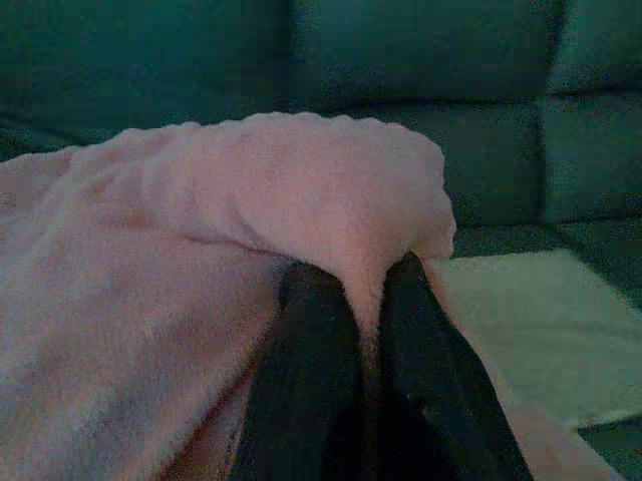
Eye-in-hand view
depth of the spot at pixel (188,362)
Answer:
0.077 m.
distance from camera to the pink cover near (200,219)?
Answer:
0.104 m.
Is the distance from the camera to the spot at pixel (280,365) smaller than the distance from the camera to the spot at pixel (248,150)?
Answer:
Yes.
